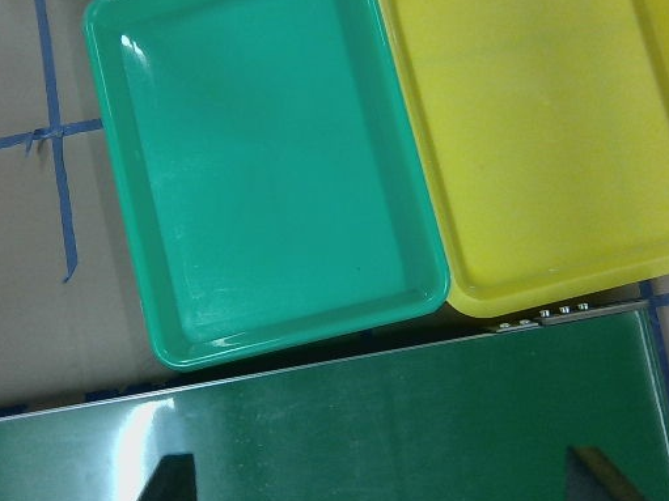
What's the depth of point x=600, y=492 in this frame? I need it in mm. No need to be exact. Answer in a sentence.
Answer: Point x=600, y=492 lies at roughly 125 millimetres from the camera.
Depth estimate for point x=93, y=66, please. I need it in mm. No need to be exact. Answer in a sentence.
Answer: Along the camera's viewing axis, point x=93, y=66 is 523 millimetres out.
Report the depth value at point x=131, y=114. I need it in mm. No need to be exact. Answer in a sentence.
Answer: Point x=131, y=114 has a depth from the camera of 534 millimetres.
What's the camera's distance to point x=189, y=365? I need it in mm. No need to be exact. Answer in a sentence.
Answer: The camera sees point x=189, y=365 at a depth of 495 millimetres.
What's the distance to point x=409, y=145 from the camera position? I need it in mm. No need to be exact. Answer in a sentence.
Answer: Along the camera's viewing axis, point x=409, y=145 is 497 millimetres out.
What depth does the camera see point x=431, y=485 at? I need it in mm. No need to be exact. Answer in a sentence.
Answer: Point x=431, y=485 has a depth from the camera of 441 millimetres.
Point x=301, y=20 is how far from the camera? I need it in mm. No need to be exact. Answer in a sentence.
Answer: Point x=301, y=20 has a depth from the camera of 535 millimetres.
